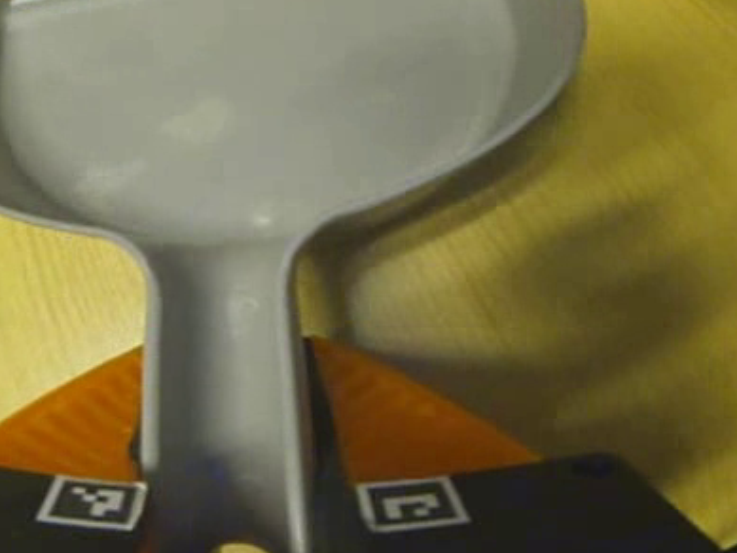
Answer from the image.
What's the straight distance from pixel x=510, y=453 over to the grey dustpan at x=254, y=74, in cm?
15.3
What's the straight distance from pixel x=129, y=313 over to pixel x=273, y=23, in cm?
12.2
What's the straight distance from pixel x=343, y=269 over to pixel x=294, y=65, in cm?
7.9
What's the straight distance from pixel x=63, y=542 over to pixel x=252, y=72, in cm?
17.0
Range to pixel x=129, y=313, in cm?
17.4
